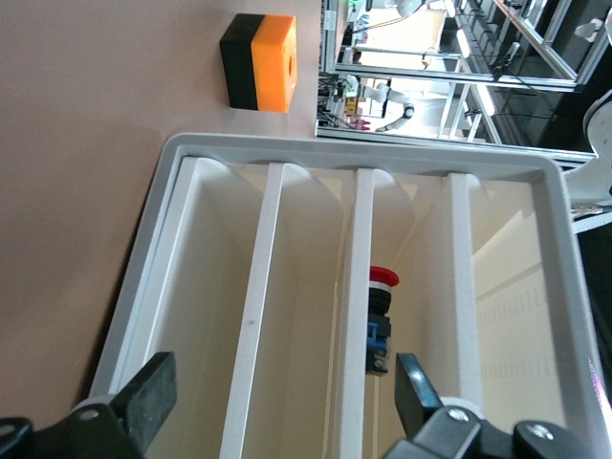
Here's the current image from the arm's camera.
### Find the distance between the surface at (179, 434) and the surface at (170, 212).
170 mm

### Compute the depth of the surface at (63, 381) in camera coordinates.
199 mm

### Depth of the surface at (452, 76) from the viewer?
1796 mm

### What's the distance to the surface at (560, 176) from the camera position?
259 mm

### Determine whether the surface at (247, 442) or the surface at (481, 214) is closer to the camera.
The surface at (247, 442)

